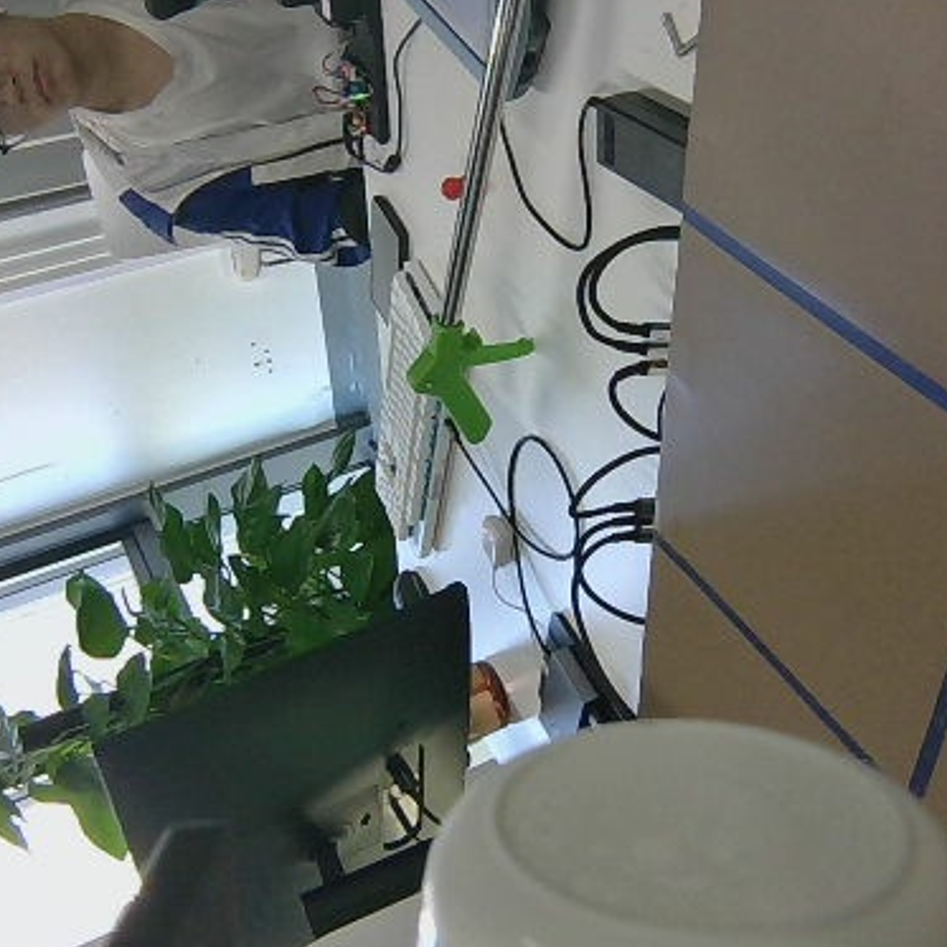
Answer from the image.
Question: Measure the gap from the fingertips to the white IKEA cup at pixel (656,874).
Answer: 2.3 cm.

